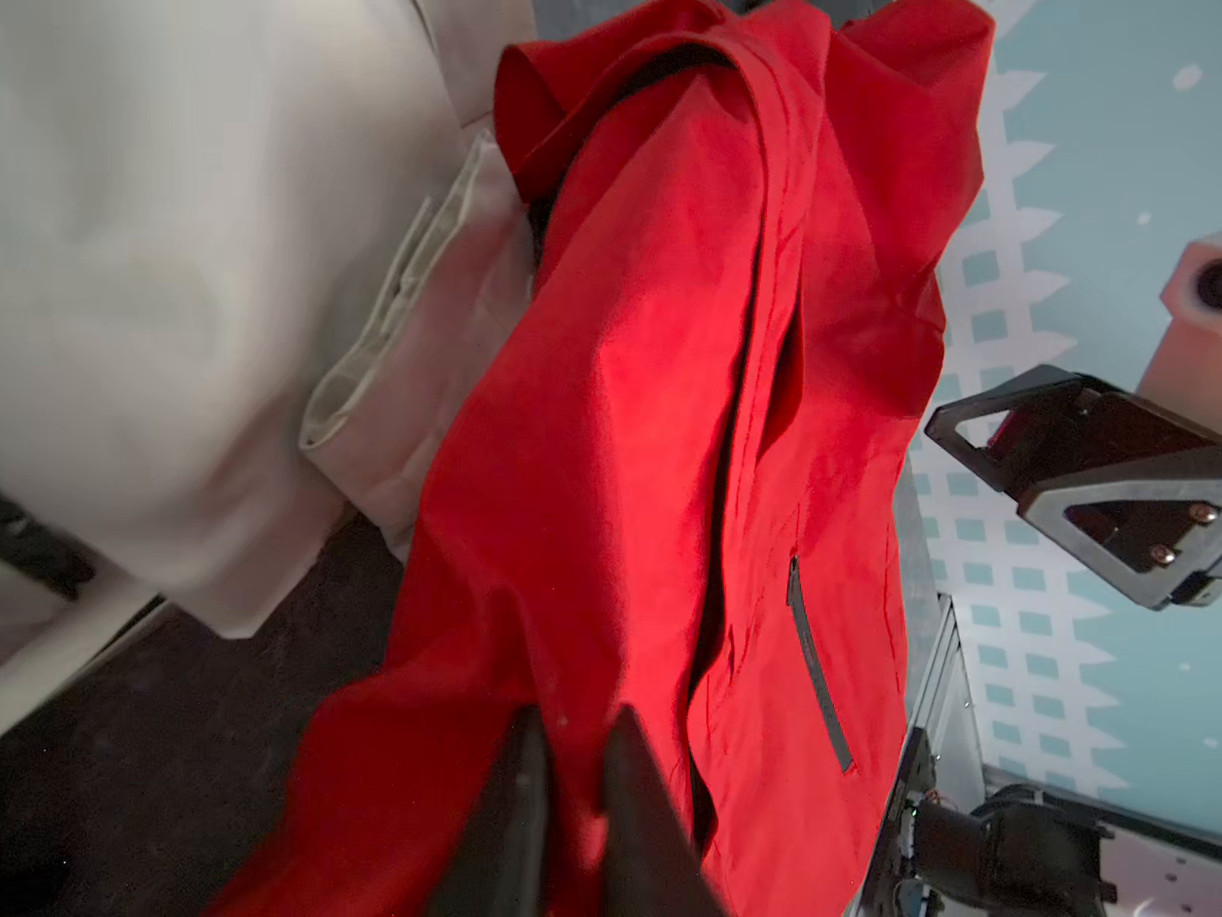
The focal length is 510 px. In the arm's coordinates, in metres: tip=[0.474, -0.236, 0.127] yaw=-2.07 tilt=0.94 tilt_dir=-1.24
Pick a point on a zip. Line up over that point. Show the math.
Zip: at (833, 730)
Where the gripper would land: (356, 645)
Error right in the picture ≈ 0.319 m
Error up in the picture ≈ -0.090 m
Picture right, in the arm's axes = (cos(yaw), sin(yaw)) = (cos(-2.07), sin(-2.07)) = (-0.479, -0.878)
Picture up, in the arm's axes = (-sin(yaw), cos(yaw)) = (0.878, -0.479)
Move = error right · picture right + error up · picture up = 0.319 · (-0.479, -0.878) + (-0.090) · (0.878, -0.479) = (-0.232, -0.237) m
Target = tip + move = (0.474, -0.236) + (-0.232, -0.237) = (0.242, -0.473) m
Distance to move = √((-0.232)² + (-0.237)²) = 0.332 m
Lined up before the move (within 0.02 m)? 0.332 ≥ 0.02, so no
